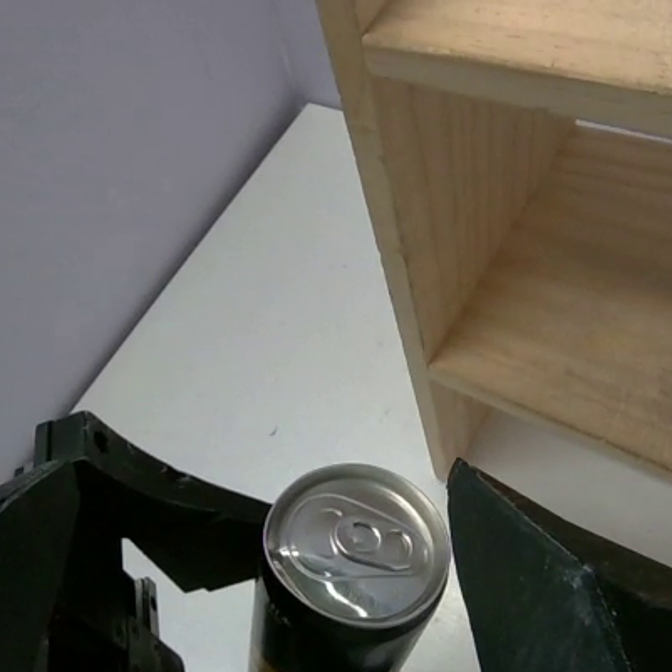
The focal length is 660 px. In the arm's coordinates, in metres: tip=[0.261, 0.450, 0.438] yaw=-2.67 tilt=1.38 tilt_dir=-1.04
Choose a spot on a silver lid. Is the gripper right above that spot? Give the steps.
Silver lid: at (356, 540)
Going straight down, the gripper lands at: (316, 539)
Offset right in the image ≈ 0.011 m
Offset up in the image ≈ -0.001 m
Image right, in the arm's axes = (cos(yaw), sin(yaw)) = (cos(-2.67), sin(-2.67)) = (-0.891, -0.454)
Image up, in the arm's axes = (-sin(yaw), cos(yaw)) = (0.454, -0.891)
Move = offset right · image right + offset up · image up = 0.011 · (-0.891, -0.454) + (-0.001) · (0.454, -0.891) = (-0.010, -0.004) m
Target = tip + move = (0.261, 0.450) + (-0.010, -0.004) = (0.251, 0.446) m
Distance to move = √((-0.010)² + (-0.004)²) = 0.011 m
Lined up (within 0.02 m)? 0.011 < 0.02, so yes
